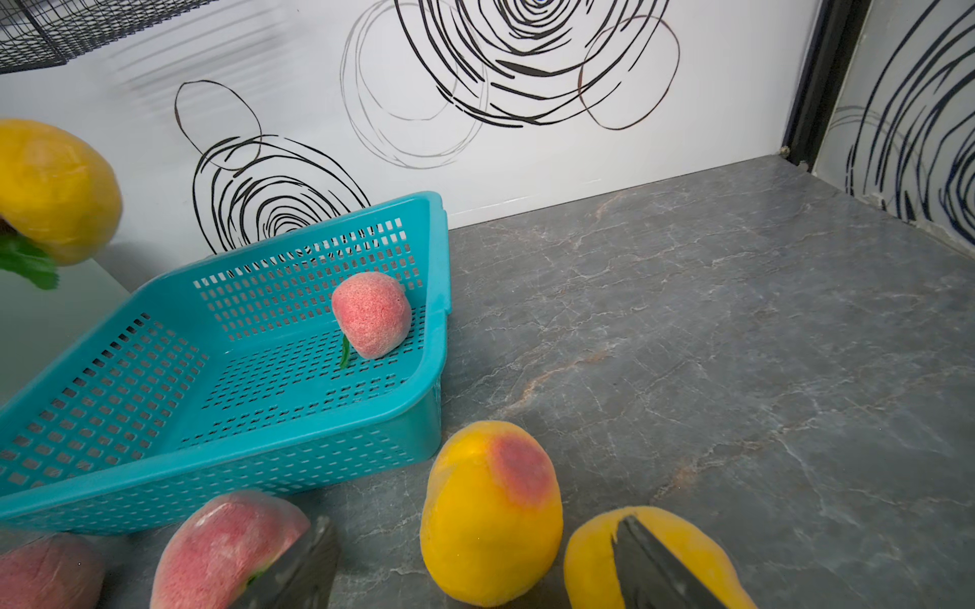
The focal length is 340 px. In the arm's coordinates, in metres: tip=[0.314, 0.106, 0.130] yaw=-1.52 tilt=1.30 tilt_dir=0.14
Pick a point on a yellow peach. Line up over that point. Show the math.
Yellow peach: pixel (492, 508)
Where the gripper would land: (536, 570)
Offset right in the image ~ -0.013 m
Offset up in the image ~ 0.018 m
Image right, in the arm's axes = (cos(yaw), sin(yaw)) = (cos(-1.52), sin(-1.52)) = (0.051, -0.999)
Image up, in the arm's axes = (-sin(yaw), cos(yaw)) = (0.999, 0.051)
Move = offset right * image right + offset up * image up = -0.013 * (0.051, -0.999) + 0.018 * (0.999, 0.051) = (0.017, 0.014) m
New position = tip + move = (0.314, 0.106) + (0.017, 0.014) = (0.331, 0.120) m
Distance to move = sqrt(0.017**2 + 0.014**2) = 0.022 m
Lined up before moving (within 0.02 m)? 0.022 >= 0.02, so no
